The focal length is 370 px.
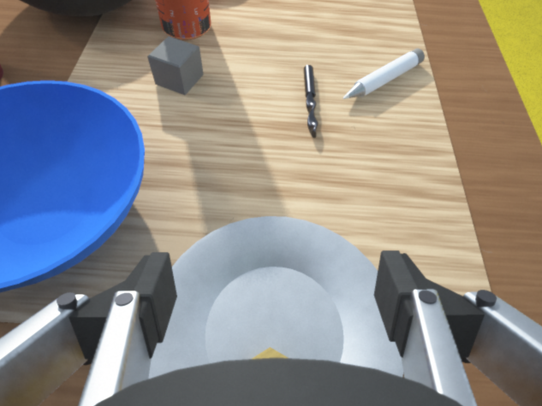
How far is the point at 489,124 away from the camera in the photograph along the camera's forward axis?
1.127 feet

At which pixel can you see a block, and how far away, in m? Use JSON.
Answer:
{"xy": [175, 65], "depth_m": 0.320}

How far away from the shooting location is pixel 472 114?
0.35 metres

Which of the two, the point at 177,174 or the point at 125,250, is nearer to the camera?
the point at 125,250

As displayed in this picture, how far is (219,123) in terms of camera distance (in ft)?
1.08

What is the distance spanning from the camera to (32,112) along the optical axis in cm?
29.1

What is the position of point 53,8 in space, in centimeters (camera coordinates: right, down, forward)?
(-21.3, -19.1, 36.2)

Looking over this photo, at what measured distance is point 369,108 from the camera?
13.65 inches

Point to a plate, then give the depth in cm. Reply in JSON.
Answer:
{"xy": [275, 299], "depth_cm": 24.2}

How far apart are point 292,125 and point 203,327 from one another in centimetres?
18.9

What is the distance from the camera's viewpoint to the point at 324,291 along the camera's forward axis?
0.25 metres

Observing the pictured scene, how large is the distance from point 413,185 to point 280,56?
0.631ft

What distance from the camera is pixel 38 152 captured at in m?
0.30

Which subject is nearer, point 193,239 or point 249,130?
point 193,239

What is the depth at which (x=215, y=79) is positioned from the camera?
1.182ft

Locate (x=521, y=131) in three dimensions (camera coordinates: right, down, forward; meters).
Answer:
(0.230, -0.066, 0.340)

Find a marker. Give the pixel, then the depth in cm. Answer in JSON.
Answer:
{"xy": [386, 73], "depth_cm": 35.2}

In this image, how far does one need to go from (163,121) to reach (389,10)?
30.0 cm

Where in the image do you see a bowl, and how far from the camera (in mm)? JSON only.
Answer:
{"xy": [60, 176], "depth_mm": 289}

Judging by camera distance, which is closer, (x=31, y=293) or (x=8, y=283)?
(x=8, y=283)

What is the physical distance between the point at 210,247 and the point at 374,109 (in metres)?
0.20
